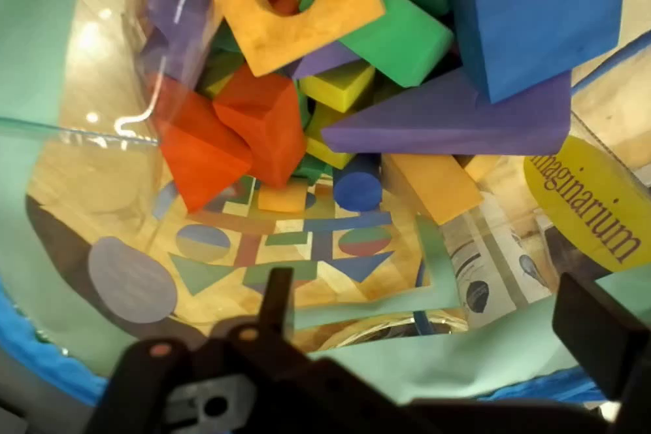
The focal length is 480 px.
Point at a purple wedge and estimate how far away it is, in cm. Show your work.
Pixel: (456, 121)
Endpoints: (364, 109), (569, 113)
Apparent span = sqrt((569 - 364)^2 + (113 - 109)^2) = 205 px
True span: about 12.1 cm
Depth = focal length * true span / apparent span = 480 * 12.1 / 205 = 28.3 cm
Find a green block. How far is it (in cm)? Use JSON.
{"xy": [407, 42], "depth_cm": 25.1}
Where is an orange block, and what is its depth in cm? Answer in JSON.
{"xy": [306, 23], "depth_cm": 23.9}
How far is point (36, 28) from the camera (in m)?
0.152
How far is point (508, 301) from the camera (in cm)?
37.4
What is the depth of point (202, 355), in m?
0.113
